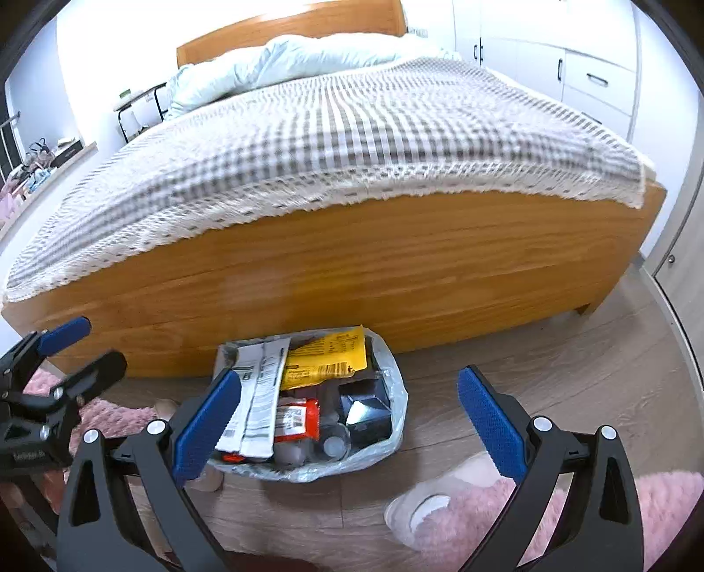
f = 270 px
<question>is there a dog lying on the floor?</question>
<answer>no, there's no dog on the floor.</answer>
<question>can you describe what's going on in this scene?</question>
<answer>it's a bedroom with a wooden bed under a checked cover, and a lined bin full of packets and other rubbish sits on the floor at the foot of it. black gripper fingers with blue pads reach in from the sides, and someone in fluffy pink clothing and pale slippers is partly visible below. white cupboards stand at the back on the right.</answer>
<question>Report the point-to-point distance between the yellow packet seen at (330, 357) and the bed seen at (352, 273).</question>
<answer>4.4 inches</answer>
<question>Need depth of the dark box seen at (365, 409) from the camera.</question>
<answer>12.9 inches</answer>
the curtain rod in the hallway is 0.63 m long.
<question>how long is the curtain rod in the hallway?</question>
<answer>the hallway curtain rod is 0.63 m long.</answer>
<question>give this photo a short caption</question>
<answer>gripper view of a tidy bedroom</answer>
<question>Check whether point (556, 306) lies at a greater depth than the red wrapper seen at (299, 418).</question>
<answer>yes</answer>
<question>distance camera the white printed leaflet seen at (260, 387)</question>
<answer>12.8 inches</answer>
